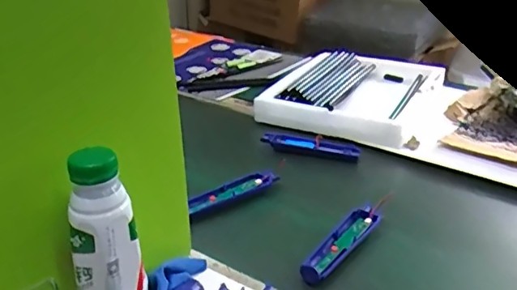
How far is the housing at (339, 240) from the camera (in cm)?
66.7
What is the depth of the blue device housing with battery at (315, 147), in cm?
92.8
